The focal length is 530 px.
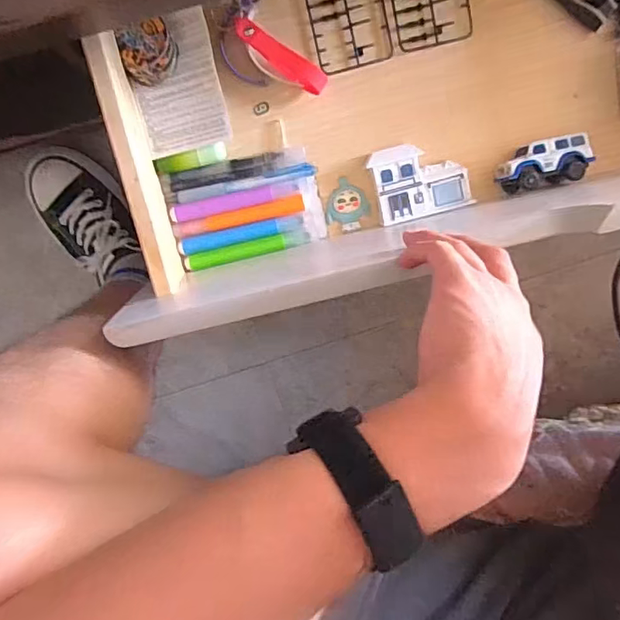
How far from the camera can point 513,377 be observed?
24.8 cm

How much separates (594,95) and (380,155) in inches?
8.44

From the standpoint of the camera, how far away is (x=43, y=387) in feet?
1.052

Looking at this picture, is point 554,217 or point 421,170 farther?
point 421,170

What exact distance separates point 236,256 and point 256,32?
20.6cm

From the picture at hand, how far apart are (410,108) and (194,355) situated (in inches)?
17.84

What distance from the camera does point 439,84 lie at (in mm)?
494

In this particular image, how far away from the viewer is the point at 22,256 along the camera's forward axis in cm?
68.6

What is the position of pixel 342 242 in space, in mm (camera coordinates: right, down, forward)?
(31, -68, 530)

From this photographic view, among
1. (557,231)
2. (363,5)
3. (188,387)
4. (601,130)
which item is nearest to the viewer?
(557,231)

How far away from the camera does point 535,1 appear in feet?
1.588

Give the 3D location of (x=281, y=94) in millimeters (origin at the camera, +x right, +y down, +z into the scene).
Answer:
(-27, -202, 484)

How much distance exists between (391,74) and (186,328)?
307 mm

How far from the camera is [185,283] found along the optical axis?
51.3cm

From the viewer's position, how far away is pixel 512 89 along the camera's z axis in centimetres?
51.0

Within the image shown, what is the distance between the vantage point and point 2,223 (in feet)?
2.150

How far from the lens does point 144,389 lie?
1.348 feet

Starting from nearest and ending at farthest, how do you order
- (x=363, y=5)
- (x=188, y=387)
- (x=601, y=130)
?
(x=363, y=5) < (x=601, y=130) < (x=188, y=387)

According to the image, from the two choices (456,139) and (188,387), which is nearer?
(456,139)

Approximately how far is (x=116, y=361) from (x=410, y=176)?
314 mm

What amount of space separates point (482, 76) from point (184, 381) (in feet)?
1.787

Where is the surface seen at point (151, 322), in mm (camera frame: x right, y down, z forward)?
(-115, 9, 373)

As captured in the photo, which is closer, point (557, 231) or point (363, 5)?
point (557, 231)
